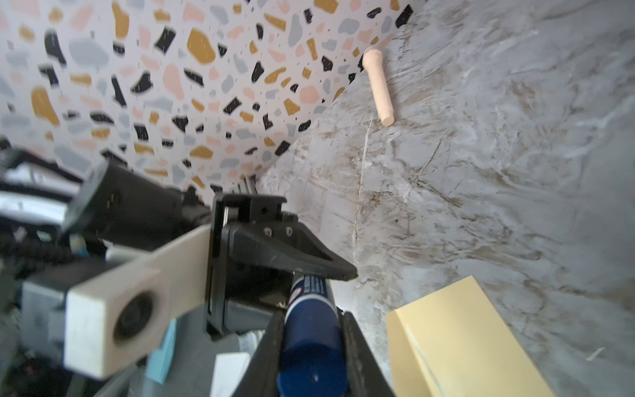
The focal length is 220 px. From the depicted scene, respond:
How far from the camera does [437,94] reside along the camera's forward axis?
17.13 inches

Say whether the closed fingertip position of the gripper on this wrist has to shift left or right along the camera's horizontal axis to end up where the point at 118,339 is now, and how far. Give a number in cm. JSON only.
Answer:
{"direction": "left", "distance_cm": 7.7}

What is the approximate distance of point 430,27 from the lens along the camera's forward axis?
52.3 centimetres

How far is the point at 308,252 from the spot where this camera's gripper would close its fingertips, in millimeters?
71

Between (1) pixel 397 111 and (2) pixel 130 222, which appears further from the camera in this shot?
(1) pixel 397 111

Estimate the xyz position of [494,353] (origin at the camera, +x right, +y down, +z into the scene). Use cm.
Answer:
(20.1, 16.2, 24.6)

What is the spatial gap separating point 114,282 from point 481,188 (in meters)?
0.402

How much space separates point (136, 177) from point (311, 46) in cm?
57.4

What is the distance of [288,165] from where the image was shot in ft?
2.079

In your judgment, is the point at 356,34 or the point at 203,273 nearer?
the point at 203,273

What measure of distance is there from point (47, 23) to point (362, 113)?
2.128 ft

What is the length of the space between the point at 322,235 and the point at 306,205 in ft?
0.296

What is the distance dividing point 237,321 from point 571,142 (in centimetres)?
42.8

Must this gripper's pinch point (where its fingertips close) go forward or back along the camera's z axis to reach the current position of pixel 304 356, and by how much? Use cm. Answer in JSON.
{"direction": "back", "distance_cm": 2.0}

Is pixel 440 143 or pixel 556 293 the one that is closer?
pixel 556 293

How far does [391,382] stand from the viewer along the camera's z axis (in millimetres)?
289

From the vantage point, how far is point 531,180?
0.292 metres

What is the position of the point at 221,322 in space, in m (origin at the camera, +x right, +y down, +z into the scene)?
(-0.061, 0.079, 0.148)

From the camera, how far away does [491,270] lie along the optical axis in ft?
0.913

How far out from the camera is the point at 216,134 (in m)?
0.642

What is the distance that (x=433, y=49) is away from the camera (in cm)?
49.1

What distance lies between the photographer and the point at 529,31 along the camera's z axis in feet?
1.239

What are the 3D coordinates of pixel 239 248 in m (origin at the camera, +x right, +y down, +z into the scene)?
(-0.047, 0.031, 0.144)

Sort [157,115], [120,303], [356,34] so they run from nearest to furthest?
[120,303], [157,115], [356,34]

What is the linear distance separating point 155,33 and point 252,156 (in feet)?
1.146

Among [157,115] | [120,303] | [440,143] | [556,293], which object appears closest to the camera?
[120,303]

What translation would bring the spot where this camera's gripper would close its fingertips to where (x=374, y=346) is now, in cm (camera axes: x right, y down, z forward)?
(9.0, 15.1, 22.4)
